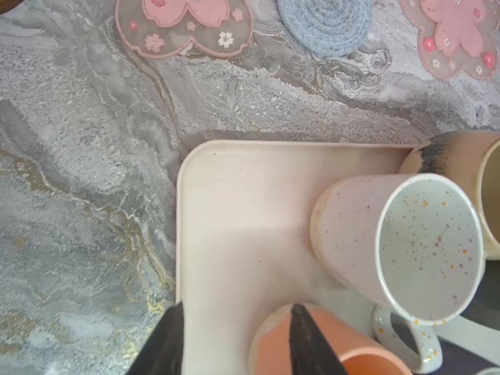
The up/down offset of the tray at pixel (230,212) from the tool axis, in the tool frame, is 7.0 cm down.
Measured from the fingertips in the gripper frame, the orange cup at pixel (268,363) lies 2.3 cm to the right, 12.7 cm down and 6.0 cm forward.
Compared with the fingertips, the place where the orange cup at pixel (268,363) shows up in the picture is lower.
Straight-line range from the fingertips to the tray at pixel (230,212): 15.9 cm.
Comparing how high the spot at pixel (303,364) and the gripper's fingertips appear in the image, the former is lower.
